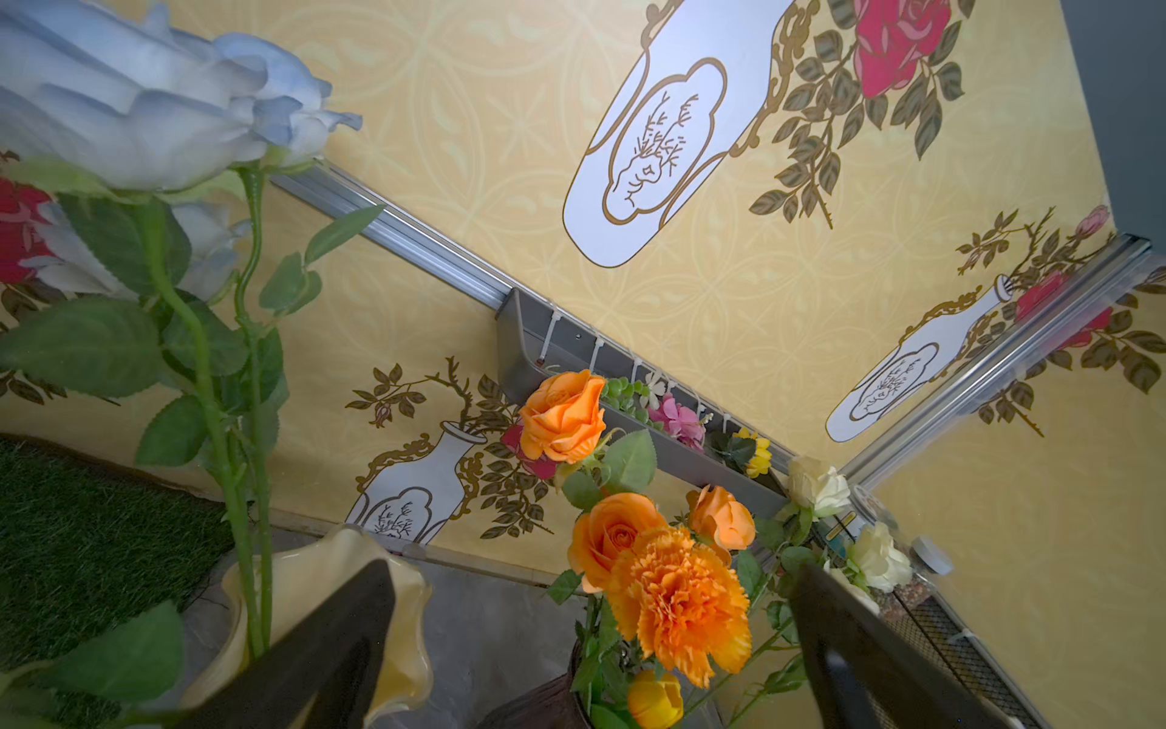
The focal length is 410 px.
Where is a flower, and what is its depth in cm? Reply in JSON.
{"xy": [678, 598], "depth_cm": 21.4}
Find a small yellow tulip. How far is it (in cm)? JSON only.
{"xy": [653, 697], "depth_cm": 28.4}
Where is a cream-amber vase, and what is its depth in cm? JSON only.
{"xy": [322, 565], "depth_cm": 31.3}
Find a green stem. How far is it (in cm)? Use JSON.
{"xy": [152, 214], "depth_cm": 14.8}
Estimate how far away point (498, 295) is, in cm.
41.0
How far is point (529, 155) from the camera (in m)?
0.382
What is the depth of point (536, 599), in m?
0.664
